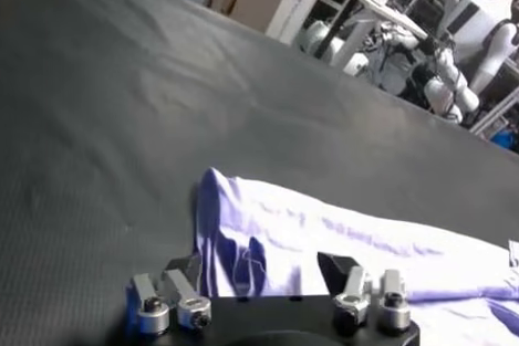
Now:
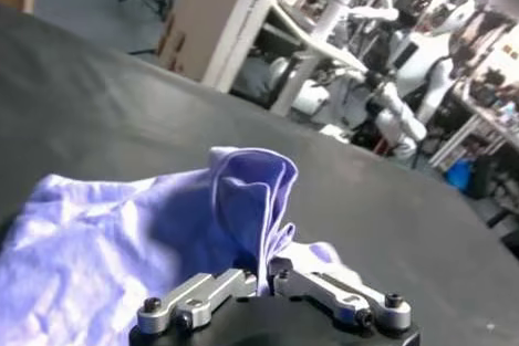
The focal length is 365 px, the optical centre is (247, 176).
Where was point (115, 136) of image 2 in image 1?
[248, 107]
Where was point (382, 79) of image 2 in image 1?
[440, 44]
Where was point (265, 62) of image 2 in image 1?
[304, 26]
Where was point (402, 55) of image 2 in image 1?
[459, 18]
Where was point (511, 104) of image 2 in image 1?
out of view
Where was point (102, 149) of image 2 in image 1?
[242, 121]
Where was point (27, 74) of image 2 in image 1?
[155, 39]
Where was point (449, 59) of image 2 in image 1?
[513, 22]
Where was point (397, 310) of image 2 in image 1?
on the gripper
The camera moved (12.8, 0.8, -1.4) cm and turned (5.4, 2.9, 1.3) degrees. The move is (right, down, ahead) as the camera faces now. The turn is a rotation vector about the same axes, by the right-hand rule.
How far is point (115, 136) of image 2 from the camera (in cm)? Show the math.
Same point in image 1: (248, 107)
Lens distortion: small
With the camera's turn undone = (248, 107) rotated by (-5.4, -2.9, -1.3) degrees = (228, 142)
Parallax in x = 228 − 115 = 113 px
Pixels from centre = 228 − 247 = -19 px
Depth = (focal length × move right − pixels from centre × move ahead) / parallax = (365 × 12.8 − (-19) × (-1.4)) / 113 = (4672 − 26.6) / 113 = 4645.4 / 113 = 41.1 cm
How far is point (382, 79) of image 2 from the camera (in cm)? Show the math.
Same point in image 1: (440, 44)
Lens distortion: small
With the camera's turn undone = (440, 44) rotated by (-5.4, -2.9, -1.3) degrees = (409, 81)
Parallax in x = 409 − 382 = 27 px
Pixels from centre = 409 − 247 = 162 px
Depth = (focal length × move right − pixels from centre × move ahead) / parallax = (365 × 12.8 − 162 × (-1.4)) / 27 = (4672 − (-226.8)) / 27 = 4898.8 / 27 = 181.4 cm
